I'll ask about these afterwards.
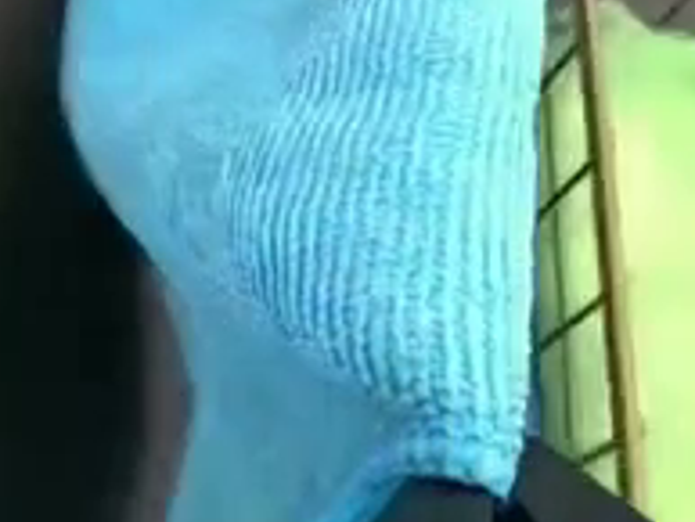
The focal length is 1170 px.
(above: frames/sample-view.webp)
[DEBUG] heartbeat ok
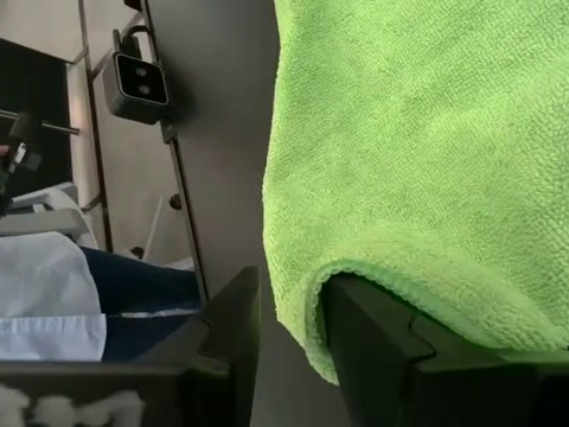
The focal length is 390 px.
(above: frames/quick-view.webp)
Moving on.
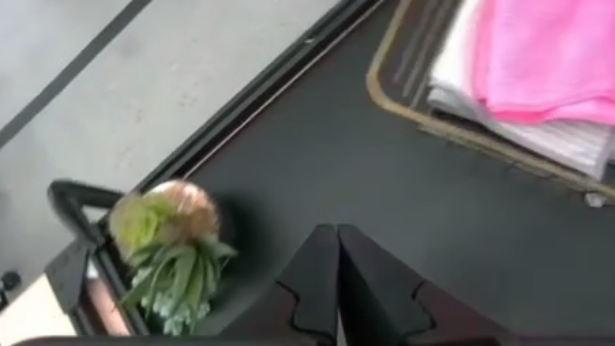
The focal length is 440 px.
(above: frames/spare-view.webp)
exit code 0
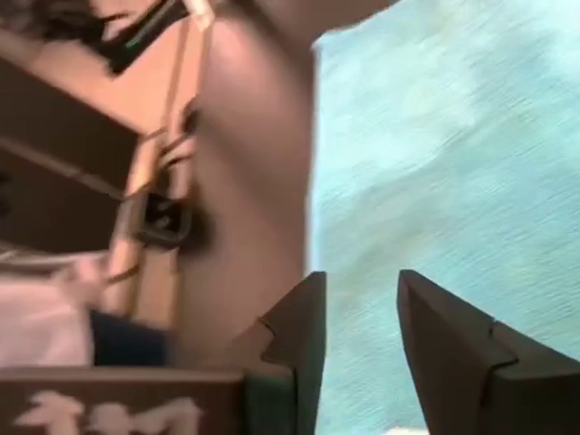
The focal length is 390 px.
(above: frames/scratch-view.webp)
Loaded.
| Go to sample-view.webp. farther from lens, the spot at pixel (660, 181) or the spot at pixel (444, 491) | The spot at pixel (660, 181) |
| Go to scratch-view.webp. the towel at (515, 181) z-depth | 0.18 m |
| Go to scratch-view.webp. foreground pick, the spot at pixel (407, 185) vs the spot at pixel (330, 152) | The spot at pixel (407, 185) |
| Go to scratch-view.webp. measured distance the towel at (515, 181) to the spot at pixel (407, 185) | 0.06 m |
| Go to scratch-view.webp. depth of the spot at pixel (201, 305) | 0.31 m |
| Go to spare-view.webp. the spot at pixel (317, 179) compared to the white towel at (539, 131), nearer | The white towel at (539, 131) |
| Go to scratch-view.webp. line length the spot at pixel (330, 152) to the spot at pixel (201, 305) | 0.15 m |
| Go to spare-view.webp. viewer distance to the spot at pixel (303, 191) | 0.43 m |
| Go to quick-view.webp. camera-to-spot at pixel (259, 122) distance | 0.26 m |
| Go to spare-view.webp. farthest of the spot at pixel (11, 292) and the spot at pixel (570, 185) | The spot at pixel (11, 292) |
